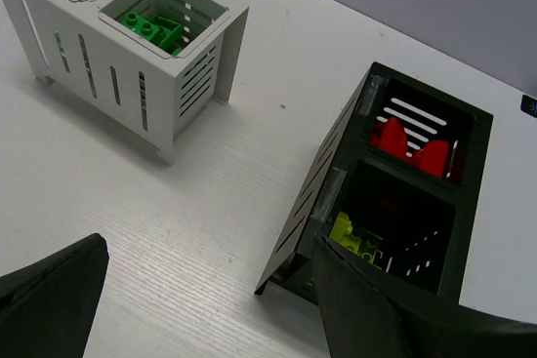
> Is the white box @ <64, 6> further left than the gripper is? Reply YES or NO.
YES
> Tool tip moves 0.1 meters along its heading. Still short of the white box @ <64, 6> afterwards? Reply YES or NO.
YES
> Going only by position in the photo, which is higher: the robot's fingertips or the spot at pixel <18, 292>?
the robot's fingertips
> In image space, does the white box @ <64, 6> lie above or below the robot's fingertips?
above
